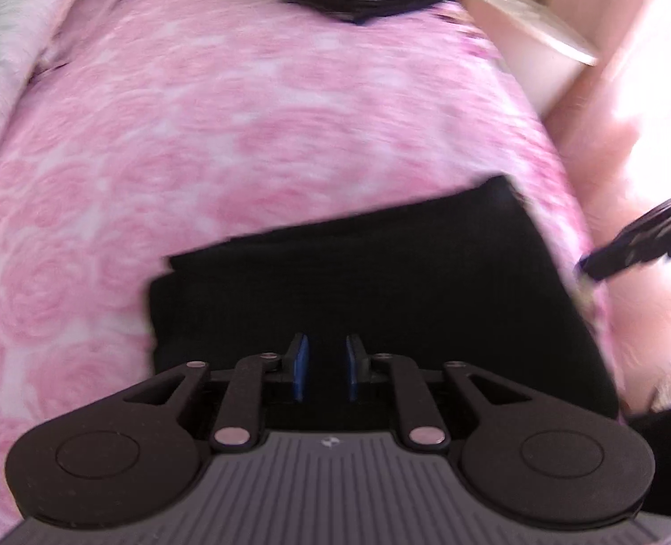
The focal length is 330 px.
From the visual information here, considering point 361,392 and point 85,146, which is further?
point 85,146

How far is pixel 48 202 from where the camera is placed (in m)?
0.283

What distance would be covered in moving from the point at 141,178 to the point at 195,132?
0.082 metres

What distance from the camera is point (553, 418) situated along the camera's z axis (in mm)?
60

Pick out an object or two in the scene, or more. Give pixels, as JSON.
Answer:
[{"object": "folded black garment", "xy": [359, 280]}]

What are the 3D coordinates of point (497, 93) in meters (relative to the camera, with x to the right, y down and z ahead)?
(0.240, -0.262, 0.400)

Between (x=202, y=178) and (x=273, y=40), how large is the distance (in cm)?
29.1

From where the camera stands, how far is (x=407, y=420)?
6.8 cm

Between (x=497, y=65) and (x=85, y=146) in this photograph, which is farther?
(x=497, y=65)

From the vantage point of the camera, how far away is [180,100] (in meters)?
0.355

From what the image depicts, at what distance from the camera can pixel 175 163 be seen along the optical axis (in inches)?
12.40

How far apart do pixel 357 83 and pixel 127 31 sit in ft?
1.684

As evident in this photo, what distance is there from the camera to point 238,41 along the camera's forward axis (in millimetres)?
419

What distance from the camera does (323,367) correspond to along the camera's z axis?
0.208 meters

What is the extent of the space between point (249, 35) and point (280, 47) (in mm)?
76

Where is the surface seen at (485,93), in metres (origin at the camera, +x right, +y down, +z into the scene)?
(0.217, -0.255, 0.395)

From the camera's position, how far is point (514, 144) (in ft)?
1.171

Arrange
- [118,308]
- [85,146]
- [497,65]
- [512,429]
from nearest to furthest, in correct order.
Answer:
[512,429], [118,308], [85,146], [497,65]
